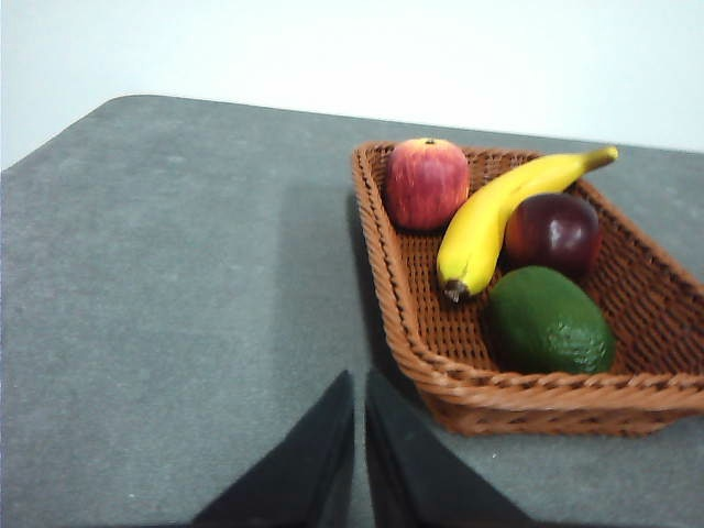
Q1. left or right of the jaws: the avocado at (546, 325)
(1) left (2) right
A1. 2

Q2. Lateral shift needed to align the end effector with the wicker basket at (649, 299)?
(1) right 18.0 cm (2) left 18.0 cm
A2. 1

Q3. Can you confirm the jaws are lined up with the banana at (473, 241) to within 3.4 cm?
(1) No (2) Yes
A3. 1

